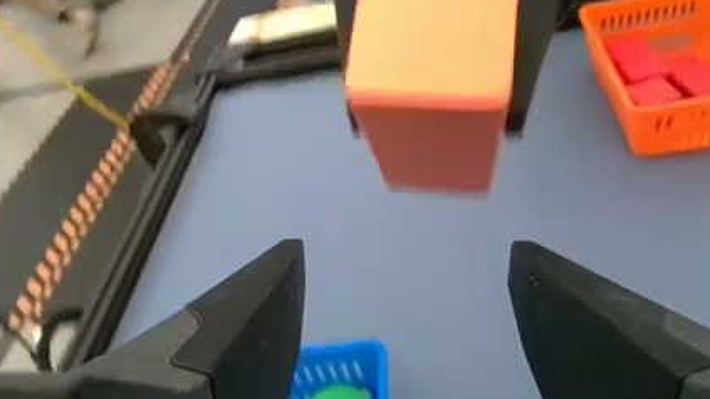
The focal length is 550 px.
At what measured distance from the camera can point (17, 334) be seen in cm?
159.2

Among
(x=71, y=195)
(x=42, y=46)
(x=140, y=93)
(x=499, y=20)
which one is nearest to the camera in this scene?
(x=499, y=20)

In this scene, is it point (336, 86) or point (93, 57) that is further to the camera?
point (93, 57)

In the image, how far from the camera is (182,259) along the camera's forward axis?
452mm

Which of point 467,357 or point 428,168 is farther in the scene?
point 467,357

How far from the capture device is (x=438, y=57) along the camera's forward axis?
0.333 feet

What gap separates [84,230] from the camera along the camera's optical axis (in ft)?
6.47

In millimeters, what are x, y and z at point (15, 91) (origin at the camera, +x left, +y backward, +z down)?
(1918, -3037, -613)

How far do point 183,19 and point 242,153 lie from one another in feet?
9.69

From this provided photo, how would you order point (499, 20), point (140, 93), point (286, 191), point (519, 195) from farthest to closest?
point (140, 93) > point (286, 191) > point (519, 195) > point (499, 20)

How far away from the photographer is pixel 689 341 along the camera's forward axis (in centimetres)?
6.6

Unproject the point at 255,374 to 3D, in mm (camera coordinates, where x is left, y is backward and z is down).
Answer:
(14, -76, 24)

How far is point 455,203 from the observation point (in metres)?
0.42

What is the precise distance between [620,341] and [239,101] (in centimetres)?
57.4

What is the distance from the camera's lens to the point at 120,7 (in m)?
3.60

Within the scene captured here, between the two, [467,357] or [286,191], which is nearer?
[467,357]

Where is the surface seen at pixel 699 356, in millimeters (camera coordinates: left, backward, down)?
(-39, -62, 18)

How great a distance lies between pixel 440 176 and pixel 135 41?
3393 millimetres

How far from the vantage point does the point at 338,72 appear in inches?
23.30

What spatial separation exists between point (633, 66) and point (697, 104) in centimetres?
9.4

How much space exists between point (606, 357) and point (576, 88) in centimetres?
44.9

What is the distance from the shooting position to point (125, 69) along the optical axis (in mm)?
2875

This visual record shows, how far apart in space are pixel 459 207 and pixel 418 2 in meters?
0.32
